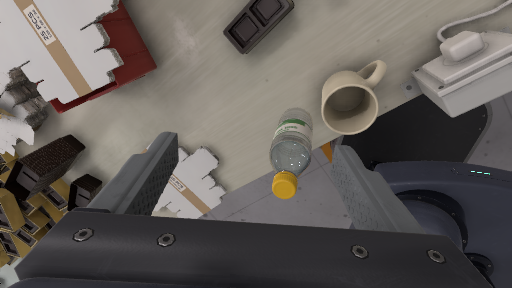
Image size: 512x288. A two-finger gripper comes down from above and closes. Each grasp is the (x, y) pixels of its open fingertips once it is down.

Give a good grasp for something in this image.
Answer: [[320, 91], [380, 98]]

